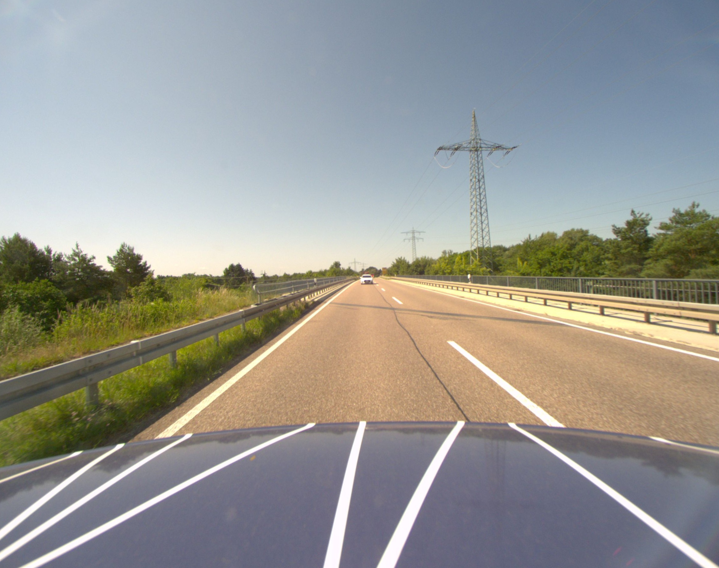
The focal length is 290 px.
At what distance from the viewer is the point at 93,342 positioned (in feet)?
23.2

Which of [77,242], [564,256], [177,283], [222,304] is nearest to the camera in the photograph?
[222,304]

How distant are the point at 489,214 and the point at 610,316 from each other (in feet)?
170

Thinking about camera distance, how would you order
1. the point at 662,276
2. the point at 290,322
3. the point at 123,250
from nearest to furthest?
the point at 290,322
the point at 662,276
the point at 123,250

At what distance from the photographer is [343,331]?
8.50m

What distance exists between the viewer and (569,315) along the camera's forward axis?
953 cm

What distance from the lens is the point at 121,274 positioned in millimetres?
44400

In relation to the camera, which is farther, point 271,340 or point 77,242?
point 77,242

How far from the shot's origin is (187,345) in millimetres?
4972

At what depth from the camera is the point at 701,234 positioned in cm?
2227

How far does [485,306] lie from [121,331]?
13.4m

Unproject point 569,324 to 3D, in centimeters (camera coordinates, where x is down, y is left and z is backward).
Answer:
(120, -619, -845)

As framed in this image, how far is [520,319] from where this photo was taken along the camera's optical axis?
9854 mm

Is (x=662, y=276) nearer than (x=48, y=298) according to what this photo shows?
Yes

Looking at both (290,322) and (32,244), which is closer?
(290,322)

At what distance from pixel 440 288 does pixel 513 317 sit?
15426 millimetres

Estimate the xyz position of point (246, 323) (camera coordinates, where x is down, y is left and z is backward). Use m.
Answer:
(0.96, 2.79, -7.29)

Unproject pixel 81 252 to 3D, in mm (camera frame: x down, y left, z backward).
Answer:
(-4265, 37130, -39319)

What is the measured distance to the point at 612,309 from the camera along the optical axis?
7604mm

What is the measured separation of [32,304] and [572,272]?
55.6m

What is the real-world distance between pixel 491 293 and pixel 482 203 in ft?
150

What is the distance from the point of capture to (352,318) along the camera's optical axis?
424 inches

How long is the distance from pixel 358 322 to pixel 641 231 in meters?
42.4
